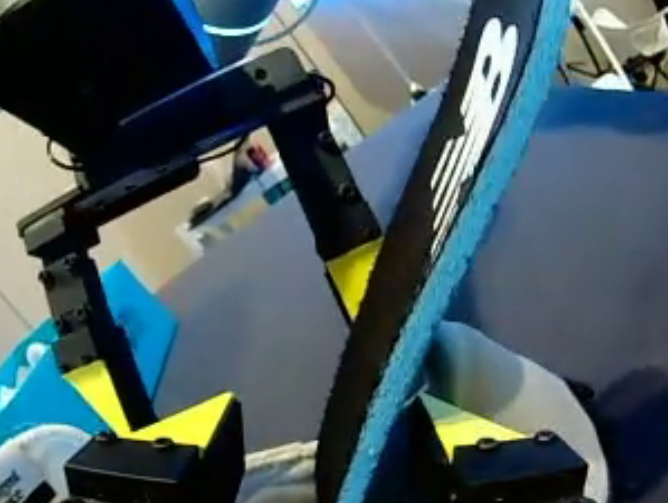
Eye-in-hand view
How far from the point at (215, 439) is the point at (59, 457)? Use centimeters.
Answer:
~8.7 centimeters
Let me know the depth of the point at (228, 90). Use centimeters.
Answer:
It's about 15.5 centimeters away.
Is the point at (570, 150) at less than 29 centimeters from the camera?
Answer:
No.
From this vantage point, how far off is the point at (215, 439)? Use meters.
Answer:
0.098 meters or so.
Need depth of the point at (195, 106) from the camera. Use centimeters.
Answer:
Approximately 15.7 centimeters.
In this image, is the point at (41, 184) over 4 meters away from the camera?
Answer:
No.
